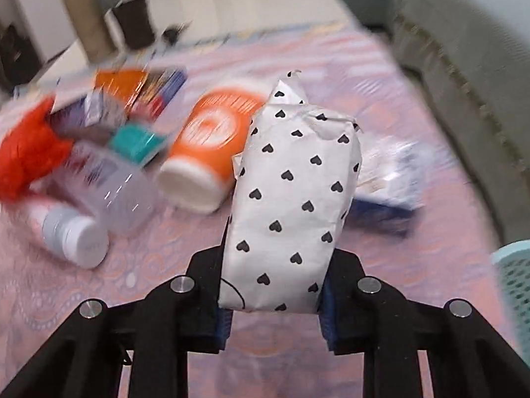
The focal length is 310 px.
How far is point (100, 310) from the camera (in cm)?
6.2
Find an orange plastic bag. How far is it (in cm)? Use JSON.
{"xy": [23, 160], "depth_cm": 18.5}
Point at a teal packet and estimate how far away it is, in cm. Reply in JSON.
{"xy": [137, 139], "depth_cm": 27.2}
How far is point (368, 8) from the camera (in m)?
1.150
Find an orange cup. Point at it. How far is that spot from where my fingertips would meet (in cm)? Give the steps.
Where the fingertips would meet: pixel (278, 238), depth: about 12.9 cm
Orange cup: pixel (213, 144), depth: about 22.1 cm
Forward = object depth - fingertip depth = 22.1 - 12.9 = 9.2 cm
Right of the fingertips: about -4.7 cm
Down from the fingertips: about -4.3 cm
Distance = sqrt(forward^2 + right^2 + down^2) = sqrt(9.2^2 + (-4.7)^2 + (-4.3)^2) = 11.2 cm
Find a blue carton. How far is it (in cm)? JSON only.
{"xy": [390, 189], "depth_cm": 18.5}
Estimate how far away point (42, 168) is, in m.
0.203
